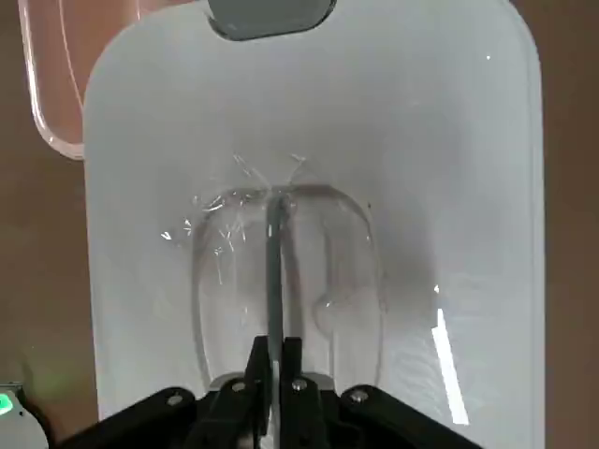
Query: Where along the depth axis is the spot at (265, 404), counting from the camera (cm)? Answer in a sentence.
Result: Measured from the camera, the spot at (265, 404) is 12.3 cm away.
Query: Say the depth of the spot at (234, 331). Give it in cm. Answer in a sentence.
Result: Relative to the camera, the spot at (234, 331) sits at a depth of 18.8 cm.
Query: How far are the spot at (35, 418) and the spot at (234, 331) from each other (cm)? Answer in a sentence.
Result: The distance from the spot at (35, 418) to the spot at (234, 331) is 55.7 cm.
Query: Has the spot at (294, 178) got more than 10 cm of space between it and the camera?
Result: Yes
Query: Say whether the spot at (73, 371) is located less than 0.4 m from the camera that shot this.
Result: No
